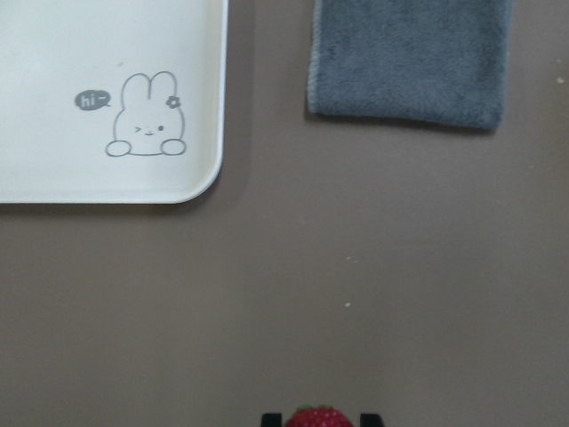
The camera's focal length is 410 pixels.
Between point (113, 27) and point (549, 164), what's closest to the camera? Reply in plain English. Point (549, 164) is closer to the camera.
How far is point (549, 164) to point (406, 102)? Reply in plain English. Roughly 9.6 cm.
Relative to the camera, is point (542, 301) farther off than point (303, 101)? No
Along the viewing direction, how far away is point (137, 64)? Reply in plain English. 30.6 cm.
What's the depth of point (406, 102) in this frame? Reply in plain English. I'd say 25.7 cm.
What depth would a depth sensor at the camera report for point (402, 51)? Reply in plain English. Approximately 26.8 cm.
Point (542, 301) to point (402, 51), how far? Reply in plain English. My estimate is 17.7 cm.
